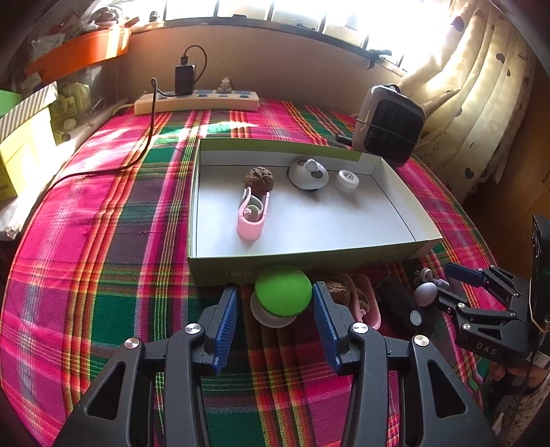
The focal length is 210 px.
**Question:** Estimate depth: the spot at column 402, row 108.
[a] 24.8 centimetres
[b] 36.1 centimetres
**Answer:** a

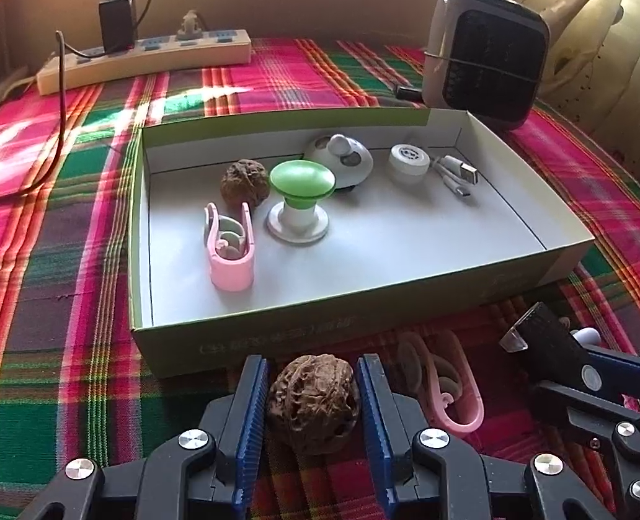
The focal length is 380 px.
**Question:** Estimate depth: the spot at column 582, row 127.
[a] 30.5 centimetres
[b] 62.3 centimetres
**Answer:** b

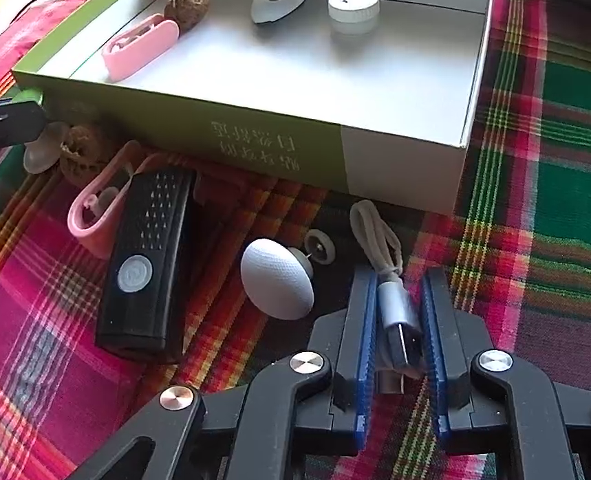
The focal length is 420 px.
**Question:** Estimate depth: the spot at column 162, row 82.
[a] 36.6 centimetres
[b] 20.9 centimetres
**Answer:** b

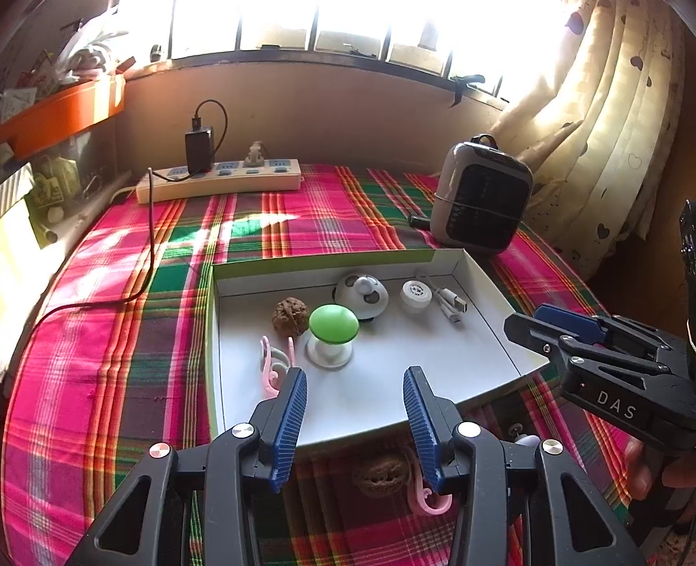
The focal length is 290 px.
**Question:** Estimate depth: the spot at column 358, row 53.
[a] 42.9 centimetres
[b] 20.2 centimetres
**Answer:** a

